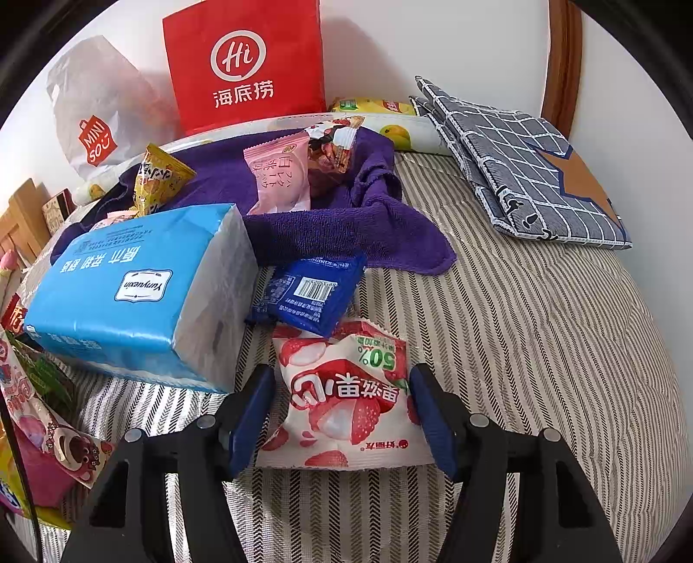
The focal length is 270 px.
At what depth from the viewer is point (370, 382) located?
4.06 inches

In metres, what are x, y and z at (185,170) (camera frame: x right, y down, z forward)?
(-0.178, -0.148, 0.237)

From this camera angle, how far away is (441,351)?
129mm

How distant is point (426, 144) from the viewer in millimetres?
289

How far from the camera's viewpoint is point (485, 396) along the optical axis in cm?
11.2

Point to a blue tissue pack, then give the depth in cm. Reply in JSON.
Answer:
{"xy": [129, 290], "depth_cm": 8.1}

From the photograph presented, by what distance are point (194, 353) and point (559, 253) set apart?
11.11 inches

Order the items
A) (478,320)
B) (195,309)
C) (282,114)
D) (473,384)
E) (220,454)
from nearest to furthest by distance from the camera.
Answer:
(220,454), (195,309), (473,384), (478,320), (282,114)

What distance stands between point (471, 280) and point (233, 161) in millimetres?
297

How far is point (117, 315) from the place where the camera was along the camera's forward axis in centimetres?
7.5

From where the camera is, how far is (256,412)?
88 millimetres

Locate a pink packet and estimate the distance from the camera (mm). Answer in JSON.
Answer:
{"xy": [281, 178], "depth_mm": 170}

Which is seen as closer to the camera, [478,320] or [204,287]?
[204,287]

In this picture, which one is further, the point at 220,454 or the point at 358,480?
the point at 358,480

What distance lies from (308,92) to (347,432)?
383mm

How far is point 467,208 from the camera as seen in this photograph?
0.218 metres

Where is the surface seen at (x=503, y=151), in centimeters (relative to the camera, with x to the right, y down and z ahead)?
(19.5, -18.2, 24.0)

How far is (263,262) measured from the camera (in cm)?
16.4

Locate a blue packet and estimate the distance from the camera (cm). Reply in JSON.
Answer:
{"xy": [309, 292], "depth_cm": 13.3}

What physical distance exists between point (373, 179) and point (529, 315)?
0.138 m
